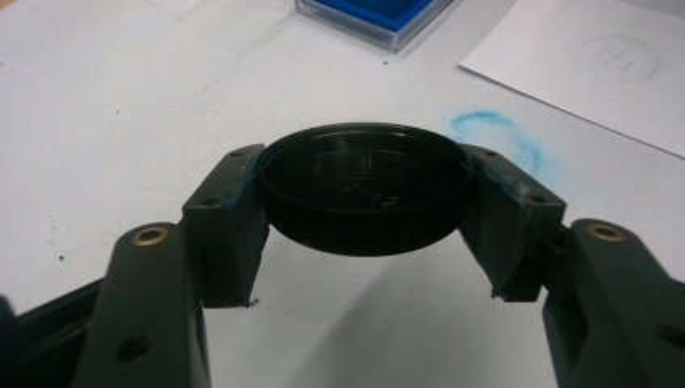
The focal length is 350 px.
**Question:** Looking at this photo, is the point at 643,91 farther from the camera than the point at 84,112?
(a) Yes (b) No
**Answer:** (b) No

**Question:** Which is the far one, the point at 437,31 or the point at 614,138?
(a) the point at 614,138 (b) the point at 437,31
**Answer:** (b) the point at 437,31

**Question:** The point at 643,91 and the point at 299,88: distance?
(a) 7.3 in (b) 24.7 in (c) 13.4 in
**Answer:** (a) 7.3 in

